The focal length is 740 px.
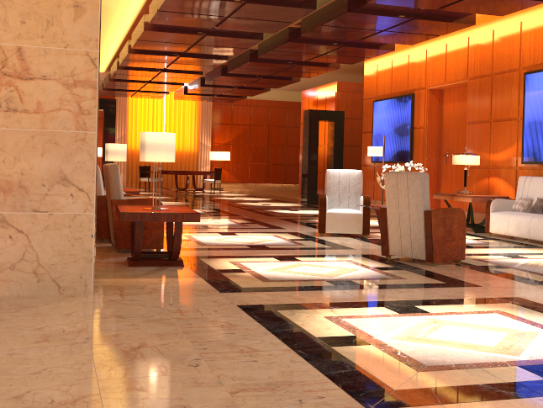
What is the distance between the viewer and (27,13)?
5.31 meters

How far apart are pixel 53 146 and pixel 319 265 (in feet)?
10.2

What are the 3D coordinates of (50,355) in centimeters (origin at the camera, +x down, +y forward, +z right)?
(76, 379, -111)

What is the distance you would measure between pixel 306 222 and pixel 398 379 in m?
9.78

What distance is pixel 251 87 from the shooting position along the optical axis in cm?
2241

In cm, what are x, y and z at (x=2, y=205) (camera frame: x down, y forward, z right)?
(1, 534, -191)

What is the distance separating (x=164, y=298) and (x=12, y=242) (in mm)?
1153

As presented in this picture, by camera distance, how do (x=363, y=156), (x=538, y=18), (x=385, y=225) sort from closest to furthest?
1. (x=385, y=225)
2. (x=538, y=18)
3. (x=363, y=156)

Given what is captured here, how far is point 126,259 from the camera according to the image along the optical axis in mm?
7567

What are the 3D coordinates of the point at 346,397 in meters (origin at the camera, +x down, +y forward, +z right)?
(0.83, 3.21, 0.32)

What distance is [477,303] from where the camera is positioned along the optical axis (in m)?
5.57

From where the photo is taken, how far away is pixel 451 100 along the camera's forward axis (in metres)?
14.7

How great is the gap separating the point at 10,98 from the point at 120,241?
2.97 metres

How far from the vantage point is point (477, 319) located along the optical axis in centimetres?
497

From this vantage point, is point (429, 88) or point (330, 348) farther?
point (429, 88)

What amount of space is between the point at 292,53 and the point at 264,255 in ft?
25.2

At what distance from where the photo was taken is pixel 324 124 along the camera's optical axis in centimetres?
2255

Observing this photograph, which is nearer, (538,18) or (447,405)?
(447,405)

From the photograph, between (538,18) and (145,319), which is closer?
(145,319)

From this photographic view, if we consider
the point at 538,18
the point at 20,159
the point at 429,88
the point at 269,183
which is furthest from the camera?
the point at 269,183

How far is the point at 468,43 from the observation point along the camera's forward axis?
13.4 metres

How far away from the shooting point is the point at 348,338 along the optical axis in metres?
4.31

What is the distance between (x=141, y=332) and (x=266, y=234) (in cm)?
647
